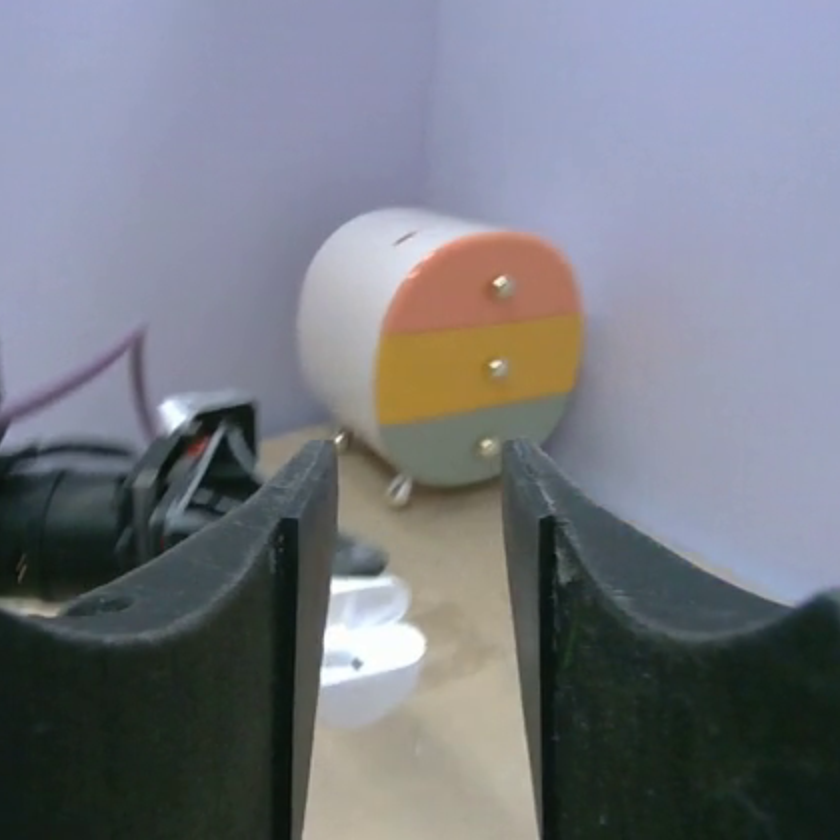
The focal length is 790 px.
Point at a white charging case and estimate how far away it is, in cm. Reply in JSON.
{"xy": [375, 651], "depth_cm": 28.3}
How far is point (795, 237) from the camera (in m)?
0.601
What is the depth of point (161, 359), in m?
0.791
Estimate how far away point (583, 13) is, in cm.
71.6
